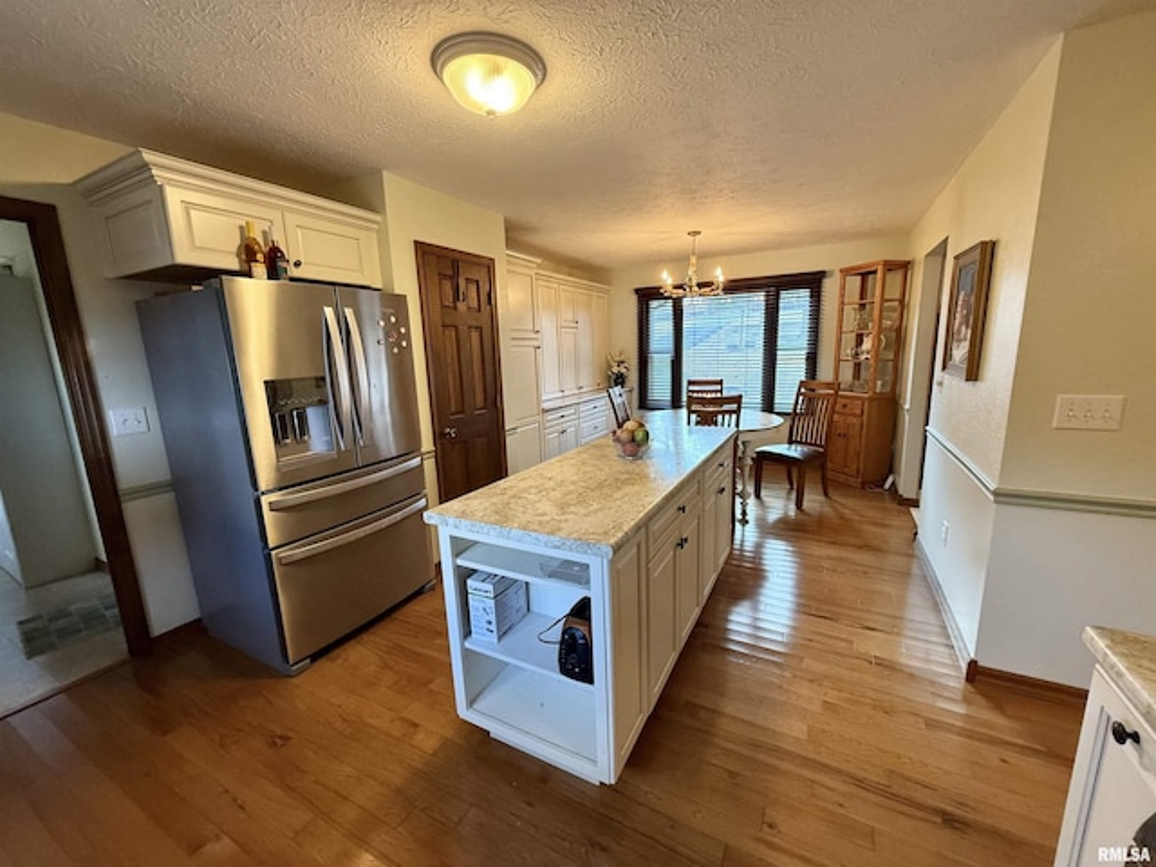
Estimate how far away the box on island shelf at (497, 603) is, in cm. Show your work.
Edge pixels: (495, 573), (495, 642)
True span ≈ 23.8 cm
Apparent span = 642 − 573 = 69 px
Focal length ≈ 470 px
Distance from the camera = focal length × true span / apparent span = 470 × 23.8 / 69 = 162.1 cm
